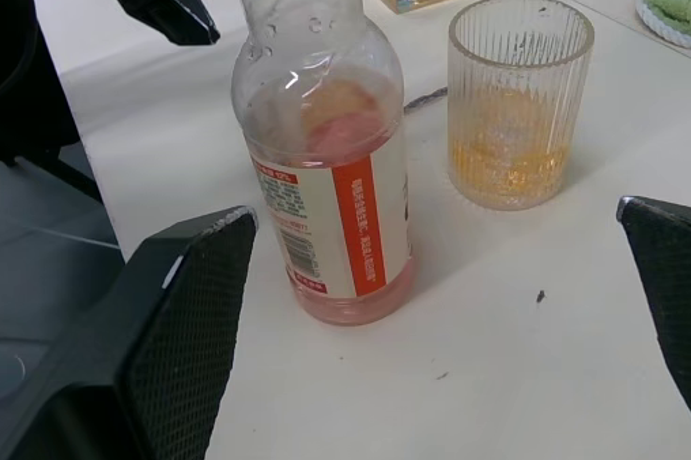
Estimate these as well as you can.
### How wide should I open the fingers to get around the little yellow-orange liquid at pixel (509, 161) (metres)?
0.062 metres

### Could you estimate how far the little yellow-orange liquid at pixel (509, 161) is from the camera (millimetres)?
273 millimetres

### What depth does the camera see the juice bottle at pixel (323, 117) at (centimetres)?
17.1 centimetres

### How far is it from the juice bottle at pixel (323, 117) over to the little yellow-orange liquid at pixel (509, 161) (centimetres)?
13.1 centimetres

